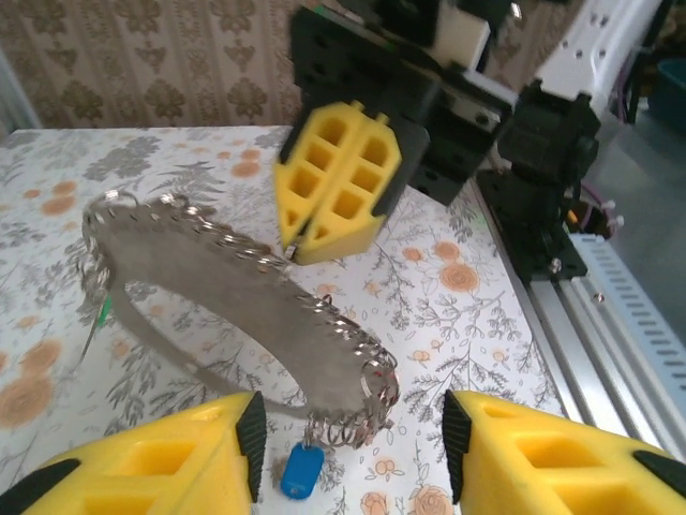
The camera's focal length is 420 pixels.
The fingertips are 0.222 m off the table.
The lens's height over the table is 0.311 m.
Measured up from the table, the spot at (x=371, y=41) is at 0.259 m.
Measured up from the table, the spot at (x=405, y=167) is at 0.225 m.
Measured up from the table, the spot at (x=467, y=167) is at 0.208 m.
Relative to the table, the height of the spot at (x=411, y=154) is 0.229 m.
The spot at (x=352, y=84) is 0.246 m above the table.
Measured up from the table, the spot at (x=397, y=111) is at 0.241 m.
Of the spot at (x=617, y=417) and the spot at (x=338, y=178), the spot at (x=617, y=417) is lower.
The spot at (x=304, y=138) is 0.232 m above the table.
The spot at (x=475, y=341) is 0.000 m above the table.
